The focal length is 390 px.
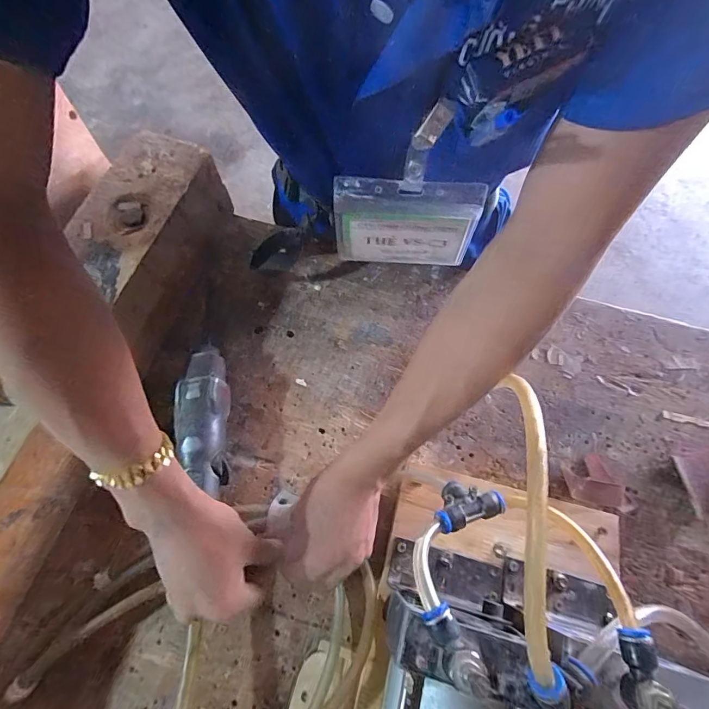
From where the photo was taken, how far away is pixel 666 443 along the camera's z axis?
1.423ft

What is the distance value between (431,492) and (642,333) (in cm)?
34.1

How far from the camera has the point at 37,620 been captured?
0.358 meters

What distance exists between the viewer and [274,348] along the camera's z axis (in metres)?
0.479

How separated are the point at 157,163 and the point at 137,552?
1.381 ft

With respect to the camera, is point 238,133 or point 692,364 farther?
point 238,133

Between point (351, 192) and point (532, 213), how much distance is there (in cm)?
11.8

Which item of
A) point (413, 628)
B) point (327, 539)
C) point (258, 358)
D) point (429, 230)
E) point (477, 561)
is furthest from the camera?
point (258, 358)

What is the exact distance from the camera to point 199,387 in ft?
1.326

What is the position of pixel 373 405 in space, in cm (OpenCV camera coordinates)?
(2.1, 5.8, 44.8)

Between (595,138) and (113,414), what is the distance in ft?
1.059

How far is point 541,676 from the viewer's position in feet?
0.685

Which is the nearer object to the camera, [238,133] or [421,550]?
[421,550]

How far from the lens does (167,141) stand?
0.479 metres

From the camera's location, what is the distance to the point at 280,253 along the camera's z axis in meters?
0.476

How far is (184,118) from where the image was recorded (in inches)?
70.78

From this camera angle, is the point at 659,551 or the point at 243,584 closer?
the point at 243,584

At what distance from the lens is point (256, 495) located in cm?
40.6

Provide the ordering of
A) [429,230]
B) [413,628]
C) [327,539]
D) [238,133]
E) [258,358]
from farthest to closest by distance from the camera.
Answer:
[238,133]
[258,358]
[327,539]
[429,230]
[413,628]

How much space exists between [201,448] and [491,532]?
288mm

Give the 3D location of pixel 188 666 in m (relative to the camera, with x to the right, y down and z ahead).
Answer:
(-0.134, 0.252, 0.318)

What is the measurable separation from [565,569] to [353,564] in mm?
197

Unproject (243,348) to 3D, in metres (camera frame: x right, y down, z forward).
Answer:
(-0.133, -0.007, 0.476)
